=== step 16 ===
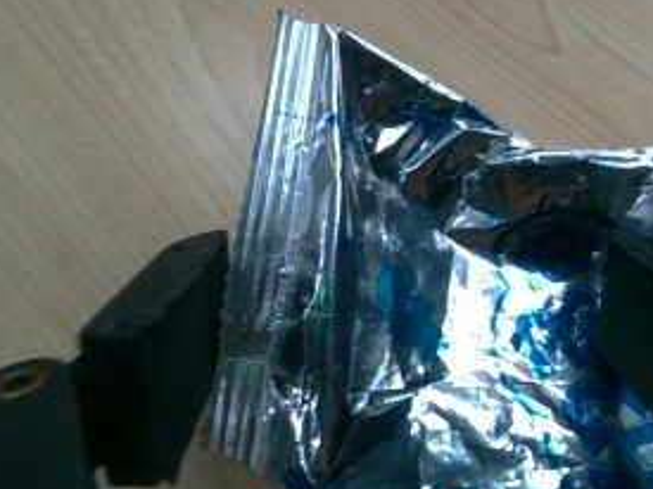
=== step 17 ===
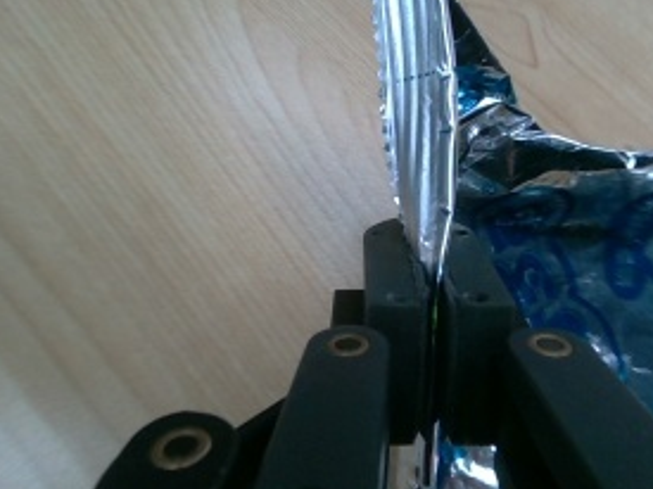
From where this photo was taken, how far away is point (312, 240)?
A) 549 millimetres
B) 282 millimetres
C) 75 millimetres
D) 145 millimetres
D
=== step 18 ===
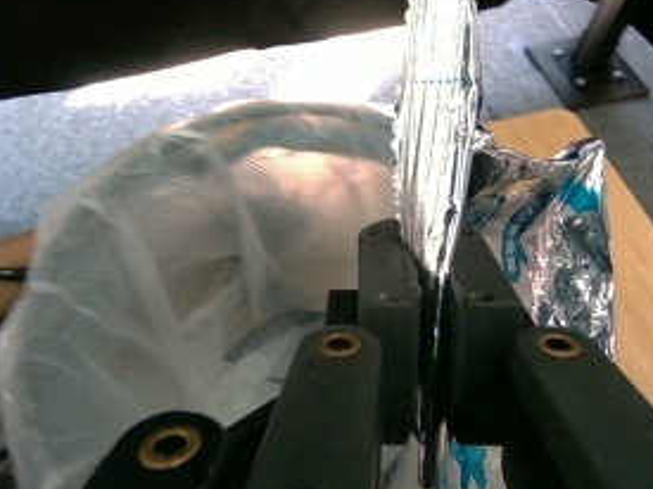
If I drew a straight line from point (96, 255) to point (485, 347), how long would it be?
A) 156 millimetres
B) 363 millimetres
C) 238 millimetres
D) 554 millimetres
C
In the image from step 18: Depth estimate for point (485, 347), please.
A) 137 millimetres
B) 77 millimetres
B
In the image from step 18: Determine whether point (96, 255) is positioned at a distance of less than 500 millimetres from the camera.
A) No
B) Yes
B
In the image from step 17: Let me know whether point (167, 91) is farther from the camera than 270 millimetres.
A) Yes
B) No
B
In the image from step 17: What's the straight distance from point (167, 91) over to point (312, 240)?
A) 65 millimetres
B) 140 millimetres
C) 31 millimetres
A
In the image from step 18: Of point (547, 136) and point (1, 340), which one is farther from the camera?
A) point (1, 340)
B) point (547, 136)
B
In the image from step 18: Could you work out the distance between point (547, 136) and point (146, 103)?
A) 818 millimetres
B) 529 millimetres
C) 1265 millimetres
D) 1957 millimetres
C
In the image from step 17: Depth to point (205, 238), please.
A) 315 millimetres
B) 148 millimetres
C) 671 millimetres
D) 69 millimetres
B
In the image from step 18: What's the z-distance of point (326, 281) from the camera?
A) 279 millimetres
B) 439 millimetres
B
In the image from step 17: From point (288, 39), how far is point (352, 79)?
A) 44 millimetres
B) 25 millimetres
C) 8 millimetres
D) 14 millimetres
B
